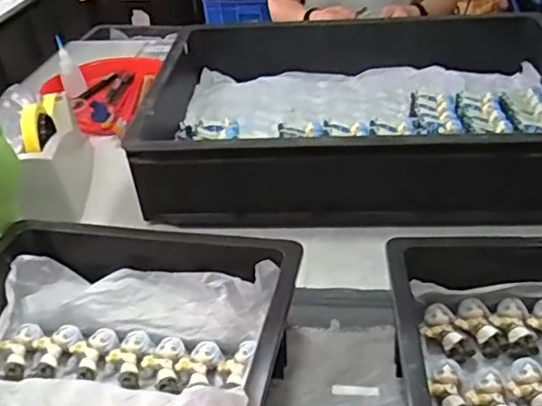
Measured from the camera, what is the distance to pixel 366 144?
70.0cm

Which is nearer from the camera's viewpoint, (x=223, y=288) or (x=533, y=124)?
(x=223, y=288)

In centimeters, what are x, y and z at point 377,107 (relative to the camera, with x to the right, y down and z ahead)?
(15.7, -13.9, 87.0)

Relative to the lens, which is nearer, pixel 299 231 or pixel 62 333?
pixel 62 333

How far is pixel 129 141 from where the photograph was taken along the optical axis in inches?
27.28

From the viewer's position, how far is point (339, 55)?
37.73 inches

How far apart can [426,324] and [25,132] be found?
0.530 meters

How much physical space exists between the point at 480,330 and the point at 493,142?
0.209 meters

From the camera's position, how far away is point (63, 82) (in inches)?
41.28

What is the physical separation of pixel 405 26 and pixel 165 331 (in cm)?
61.1

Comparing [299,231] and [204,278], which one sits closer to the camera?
[204,278]

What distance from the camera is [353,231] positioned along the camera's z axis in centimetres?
70.2

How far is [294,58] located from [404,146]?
33.4cm

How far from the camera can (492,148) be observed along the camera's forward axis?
63.4 centimetres

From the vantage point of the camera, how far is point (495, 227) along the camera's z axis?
0.682 meters

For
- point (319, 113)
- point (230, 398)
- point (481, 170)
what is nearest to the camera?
point (230, 398)

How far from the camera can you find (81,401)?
49.3cm

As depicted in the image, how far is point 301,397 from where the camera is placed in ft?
1.715

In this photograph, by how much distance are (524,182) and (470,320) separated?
185mm

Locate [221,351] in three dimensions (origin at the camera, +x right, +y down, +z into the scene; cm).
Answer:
(-4.7, 14.1, 55.0)

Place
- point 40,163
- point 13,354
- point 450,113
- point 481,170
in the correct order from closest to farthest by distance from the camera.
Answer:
point 13,354
point 481,170
point 40,163
point 450,113

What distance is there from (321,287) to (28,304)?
0.308 m

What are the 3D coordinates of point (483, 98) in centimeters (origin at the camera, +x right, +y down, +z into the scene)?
(29.4, -14.3, 81.4)
